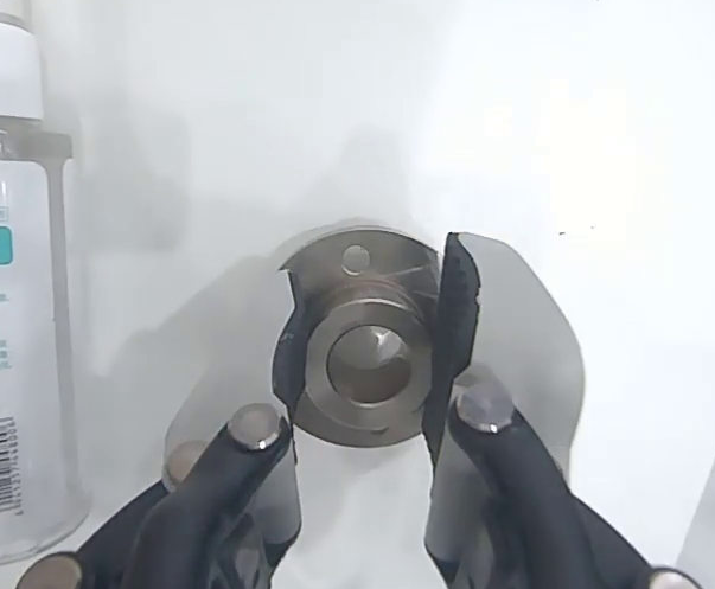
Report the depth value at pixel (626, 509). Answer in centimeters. approximately 17.2 cm
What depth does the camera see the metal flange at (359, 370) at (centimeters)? approximately 13.0 cm
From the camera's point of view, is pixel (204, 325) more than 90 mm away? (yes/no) yes
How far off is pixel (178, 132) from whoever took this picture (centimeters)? approximately 14.4 cm
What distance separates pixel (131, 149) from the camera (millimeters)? approximately 145 mm
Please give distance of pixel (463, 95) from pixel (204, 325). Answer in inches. approximately 3.6 in
